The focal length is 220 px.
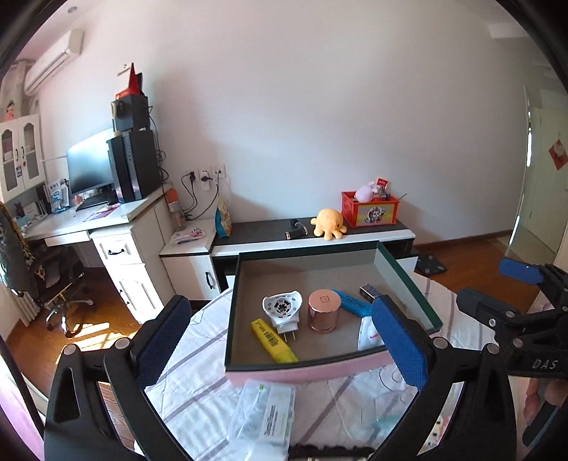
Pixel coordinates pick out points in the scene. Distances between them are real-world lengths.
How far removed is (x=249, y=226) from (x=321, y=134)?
0.72 metres

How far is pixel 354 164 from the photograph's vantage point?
1298 mm

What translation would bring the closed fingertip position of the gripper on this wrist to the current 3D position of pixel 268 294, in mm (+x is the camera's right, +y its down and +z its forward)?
(-18, 72, 241)

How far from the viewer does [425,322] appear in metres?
0.24

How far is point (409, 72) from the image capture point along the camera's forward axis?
101.3 cm

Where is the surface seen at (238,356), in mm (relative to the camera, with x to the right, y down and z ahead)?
(-54, 161, 252)

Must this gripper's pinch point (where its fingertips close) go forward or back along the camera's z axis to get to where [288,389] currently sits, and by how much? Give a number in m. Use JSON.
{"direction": "forward", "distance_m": 0.062}

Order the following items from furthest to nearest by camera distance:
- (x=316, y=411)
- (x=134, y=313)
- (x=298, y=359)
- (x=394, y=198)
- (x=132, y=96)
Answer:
(x=394, y=198)
(x=134, y=313)
(x=132, y=96)
(x=298, y=359)
(x=316, y=411)

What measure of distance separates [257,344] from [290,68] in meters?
1.35

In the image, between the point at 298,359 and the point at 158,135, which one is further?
the point at 158,135

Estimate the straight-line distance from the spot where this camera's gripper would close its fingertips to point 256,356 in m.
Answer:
0.19

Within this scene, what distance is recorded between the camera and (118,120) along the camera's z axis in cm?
79.7

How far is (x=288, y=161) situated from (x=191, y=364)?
120.5 centimetres

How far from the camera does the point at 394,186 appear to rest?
4.527 feet

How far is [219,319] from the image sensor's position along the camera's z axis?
0.33m

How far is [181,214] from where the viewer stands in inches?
50.25

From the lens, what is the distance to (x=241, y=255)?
0.40 metres

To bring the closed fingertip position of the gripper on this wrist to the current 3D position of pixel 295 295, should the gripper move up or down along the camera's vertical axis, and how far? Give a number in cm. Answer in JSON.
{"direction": "down", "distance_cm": 5.1}

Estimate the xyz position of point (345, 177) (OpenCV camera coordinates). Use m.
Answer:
(0.423, -0.360, 1.335)

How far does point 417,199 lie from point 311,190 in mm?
865

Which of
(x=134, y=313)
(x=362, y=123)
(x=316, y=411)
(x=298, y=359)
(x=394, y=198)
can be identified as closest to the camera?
(x=316, y=411)

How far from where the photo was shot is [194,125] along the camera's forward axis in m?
1.12

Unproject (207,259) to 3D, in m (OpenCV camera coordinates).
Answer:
(-0.369, 0.134, 1.075)

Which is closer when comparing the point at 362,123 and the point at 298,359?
the point at 298,359

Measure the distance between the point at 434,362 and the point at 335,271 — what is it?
37.1cm

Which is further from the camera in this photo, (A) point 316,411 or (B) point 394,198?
(B) point 394,198

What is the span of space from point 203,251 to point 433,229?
1.81 metres
